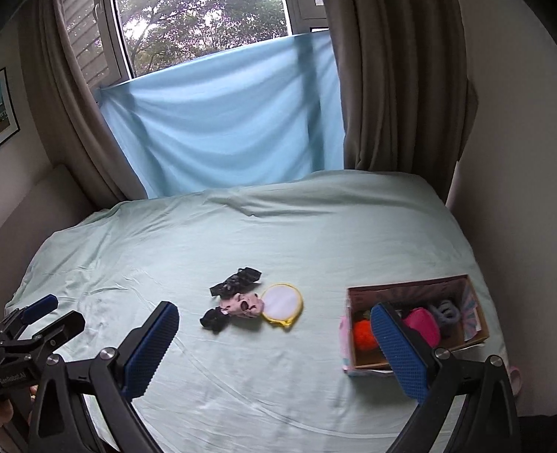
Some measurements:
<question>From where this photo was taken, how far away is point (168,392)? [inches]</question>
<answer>15.4 inches</answer>
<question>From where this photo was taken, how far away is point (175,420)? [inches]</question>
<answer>13.2 inches</answer>
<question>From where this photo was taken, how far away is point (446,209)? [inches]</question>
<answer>26.2 inches</answer>
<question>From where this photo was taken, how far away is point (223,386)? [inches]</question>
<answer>16.1 inches</answer>
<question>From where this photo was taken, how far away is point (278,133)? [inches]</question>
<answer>41.0 inches</answer>
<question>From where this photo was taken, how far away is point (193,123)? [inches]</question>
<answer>39.7 inches</answer>
